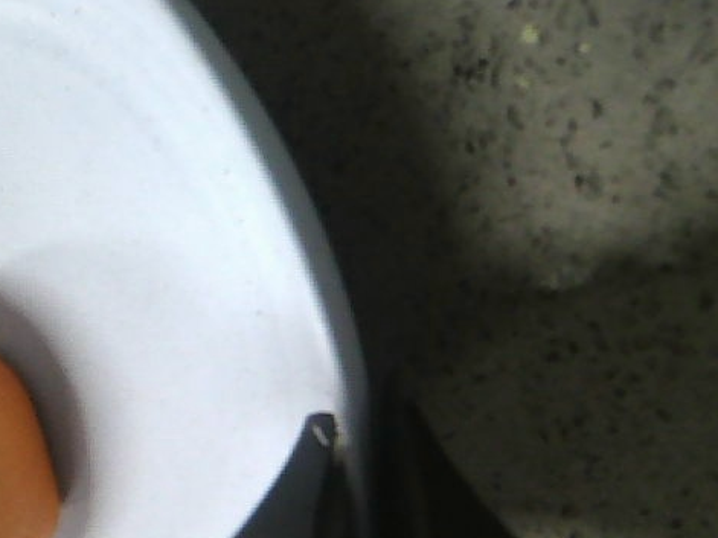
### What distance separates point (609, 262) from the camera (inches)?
4.7

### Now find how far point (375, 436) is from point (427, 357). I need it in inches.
1.1

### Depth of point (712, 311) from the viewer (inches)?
4.4

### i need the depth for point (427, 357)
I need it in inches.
5.4

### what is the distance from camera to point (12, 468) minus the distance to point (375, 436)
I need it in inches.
2.3

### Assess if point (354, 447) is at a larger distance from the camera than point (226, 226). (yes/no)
No.

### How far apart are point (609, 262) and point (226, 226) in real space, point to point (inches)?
3.0

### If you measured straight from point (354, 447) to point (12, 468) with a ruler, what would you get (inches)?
4.1

